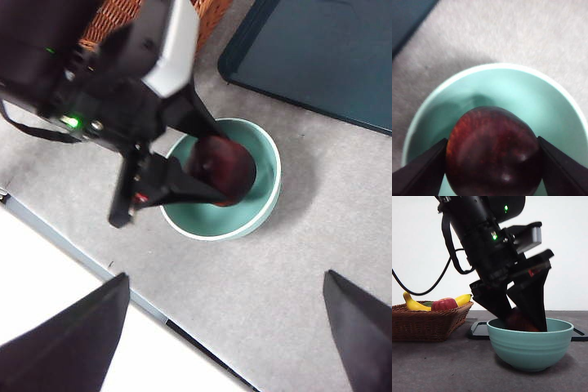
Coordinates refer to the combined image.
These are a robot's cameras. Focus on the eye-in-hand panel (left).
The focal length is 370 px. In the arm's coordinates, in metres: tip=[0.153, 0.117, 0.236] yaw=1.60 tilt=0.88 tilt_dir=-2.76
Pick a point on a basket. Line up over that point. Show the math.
Basket: pixel (211, 12)
Going straight down, the gripper lands at: (326, 335)
Error right in the image: about -0.089 m
Error up in the image: about 0.359 m
Image right, in the arm's axes = (cos(yaw), sin(yaw)) = (cos(1.60), sin(1.60)) = (-0.029, 1.000)
Image up, in the arm's axes = (-sin(yaw), cos(yaw)) = (-1.000, -0.029)
Move = error right * image right + error up * image up = -0.089 * (-0.029, 1.000) + 0.359 * (-1.000, -0.029) = (-0.356, -0.099) m
New position = tip + move = (0.153, 0.117) + (-0.356, -0.099) = (-0.203, 0.018) m
Length of the move = sqrt((-0.356)^2 + (-0.099)^2) = 0.370 m
Lined up already (within 0.02 m)? 0.370 >= 0.02, so no
